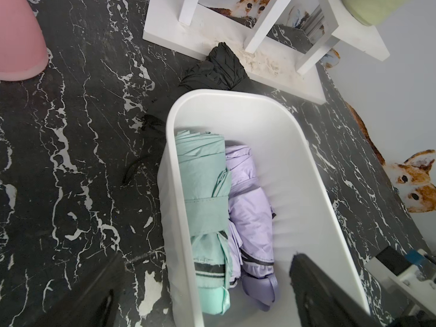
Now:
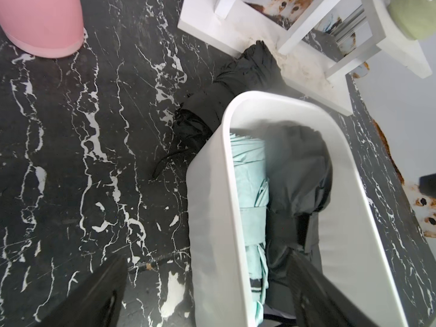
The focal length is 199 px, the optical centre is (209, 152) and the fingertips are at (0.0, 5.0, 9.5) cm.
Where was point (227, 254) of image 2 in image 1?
[180, 242]
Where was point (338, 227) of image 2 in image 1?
[300, 209]
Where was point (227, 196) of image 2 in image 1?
[173, 189]
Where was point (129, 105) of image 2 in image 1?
[97, 116]
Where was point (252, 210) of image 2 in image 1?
[209, 200]
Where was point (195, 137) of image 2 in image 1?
[160, 139]
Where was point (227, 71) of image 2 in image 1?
[191, 74]
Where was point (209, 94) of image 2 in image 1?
[172, 98]
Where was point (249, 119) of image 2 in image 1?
[204, 116]
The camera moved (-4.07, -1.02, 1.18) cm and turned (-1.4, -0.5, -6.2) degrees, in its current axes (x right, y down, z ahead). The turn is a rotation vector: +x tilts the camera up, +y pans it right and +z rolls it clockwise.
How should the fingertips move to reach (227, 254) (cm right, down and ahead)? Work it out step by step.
In image 1: (180, 242)
Lens distortion: small
Without the rotation = (180, 242) rotated by (1.4, 0.5, 6.2) degrees = (173, 233)
Parallax in x = 173 - 227 = -54 px
Pixels from centre = 173 - 209 = -36 px
Depth = (focal length * move right - pixels from centre * move ahead) / parallax = (199 * (-4.07) - (-36) * 1.18) / (-54) = (-809.93 - (-42.48)) / (-54) = -767.45 / (-54) = 14.2 cm
Right of the camera ≈ 1.3 cm
Down from the camera ≈ 6.8 cm
From the fingertips = (right, down, depth) - fingertips = (1.3, 6.8, 14.2) - (0.0, 5.0, 9.5) = (1.3, 1.8, 4.7) cm
Would the fingertips close on that exact spot? no
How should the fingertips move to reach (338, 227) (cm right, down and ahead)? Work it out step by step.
In image 1: (300, 209)
Lens distortion: small
Without the rotation = (300, 209) rotated by (1.4, 0.5, 6.2) degrees = (295, 214)
Parallax in x = 295 - 338 = -43 px
Pixels from centre = 295 - 209 = 86 px
Depth = (focal length * move right - pixels from centre * move ahead) / parallax = (199 * (-4.07) - 86 * 1.18) / (-43) = (-809.93 - 101.48) / (-43) = -911.41 / (-43) = 21.2 cm
Right of the camera ≈ 13.8 cm
Down from the camera ≈ 7.5 cm
From the fingertips = (right, down, depth) - fingertips = (13.8, 7.5, 21.2) - (0.0, 5.0, 9.5) = (13.8, 2.5, 11.7) cm
Would the fingertips close on that exact spot? no
